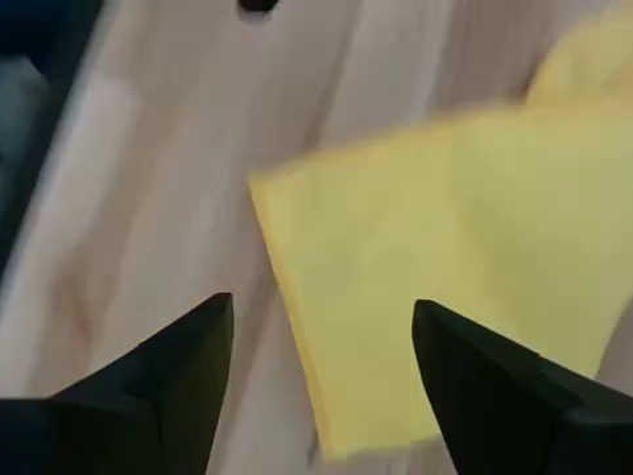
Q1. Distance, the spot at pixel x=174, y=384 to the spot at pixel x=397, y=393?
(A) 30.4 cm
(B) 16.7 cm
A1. (B) 16.7 cm

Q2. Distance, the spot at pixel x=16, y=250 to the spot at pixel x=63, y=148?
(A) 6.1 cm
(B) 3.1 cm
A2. (A) 6.1 cm

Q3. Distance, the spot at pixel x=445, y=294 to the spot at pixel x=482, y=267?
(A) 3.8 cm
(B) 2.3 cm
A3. (B) 2.3 cm

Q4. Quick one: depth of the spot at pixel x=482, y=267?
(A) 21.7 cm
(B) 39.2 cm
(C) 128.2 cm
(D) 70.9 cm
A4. (A) 21.7 cm

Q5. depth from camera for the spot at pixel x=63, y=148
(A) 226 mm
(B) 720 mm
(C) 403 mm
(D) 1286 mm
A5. (A) 226 mm

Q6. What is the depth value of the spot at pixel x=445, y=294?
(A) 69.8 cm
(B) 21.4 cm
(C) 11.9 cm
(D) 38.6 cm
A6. (B) 21.4 cm

